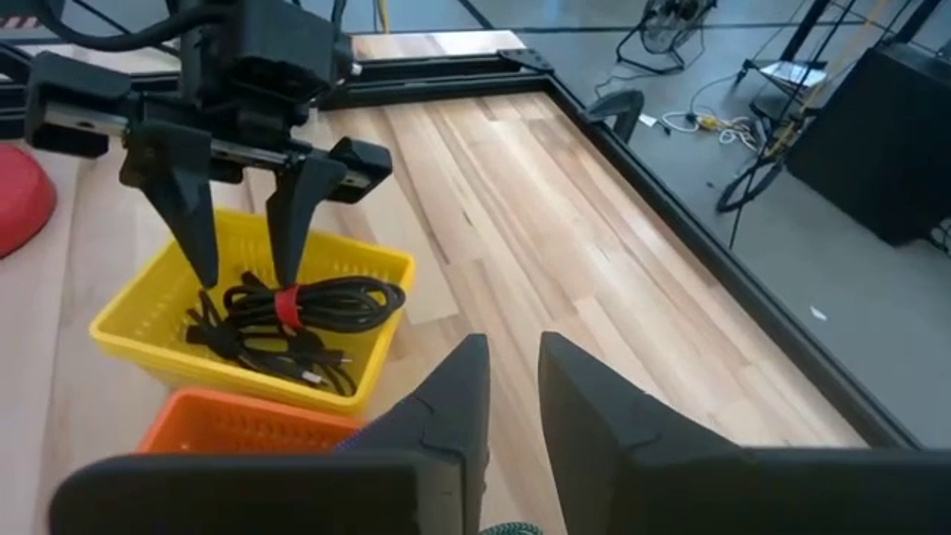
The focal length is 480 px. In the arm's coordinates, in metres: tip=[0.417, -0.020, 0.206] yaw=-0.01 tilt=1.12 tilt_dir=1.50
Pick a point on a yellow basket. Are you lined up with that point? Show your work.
Yellow basket: pixel (134, 321)
Going straight down, the gripper lands: below the picture
Error right in the picture ≈ -0.189 m
Error up in the picture ≈ 0.107 m
Picture right, in the arm's axes = (cos(yaw), sin(yaw)) = (cos(-0.01), sin(-0.01)) = (1.000, -0.010)
Picture up, in the arm's axes = (-sin(yaw), cos(yaw)) = (0.010, 1.000)
Move = error right × picture right + error up × picture up = -0.189 × (1.000, -0.010) + 0.107 × (0.010, 1.000) = (-0.188, 0.109) m
Target = tip + move = (0.417, -0.020) + (-0.188, 0.109) = (0.229, 0.089) m
Distance to move = √((-0.188)² + 0.109²) = 0.217 m
Lined up (within 0.02 m)? 0.217 ≥ 0.02, so no
